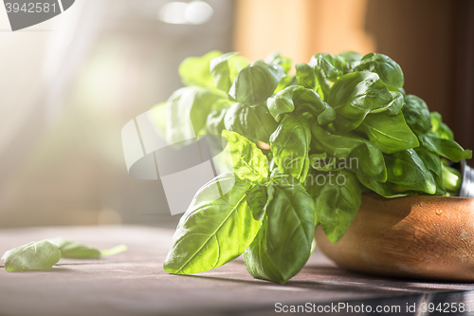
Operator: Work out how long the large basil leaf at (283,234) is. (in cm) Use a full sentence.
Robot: The maximum extent of the large basil leaf at (283,234) is roughly 6.3 cm.
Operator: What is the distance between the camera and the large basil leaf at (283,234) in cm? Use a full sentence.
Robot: Relative to the camera, the large basil leaf at (283,234) sits at a depth of 38.1 cm.
